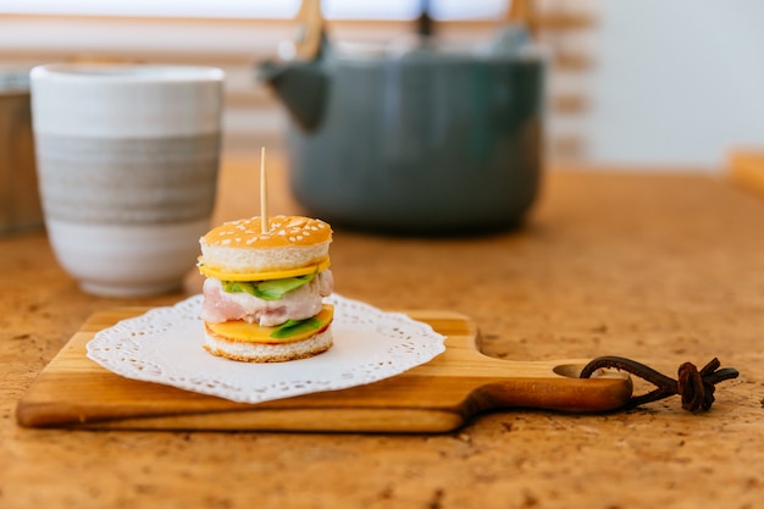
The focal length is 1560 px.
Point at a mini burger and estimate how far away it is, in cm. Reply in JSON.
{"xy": [267, 289], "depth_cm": 54.5}
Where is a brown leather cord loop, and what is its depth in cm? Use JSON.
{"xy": [669, 386], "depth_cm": 52.6}
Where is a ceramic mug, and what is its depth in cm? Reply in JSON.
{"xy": [126, 169], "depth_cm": 65.6}
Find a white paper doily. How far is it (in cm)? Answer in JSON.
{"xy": [265, 382], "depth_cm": 51.9}
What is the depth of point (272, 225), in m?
0.562
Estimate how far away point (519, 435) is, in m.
0.510
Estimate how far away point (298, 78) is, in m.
0.813
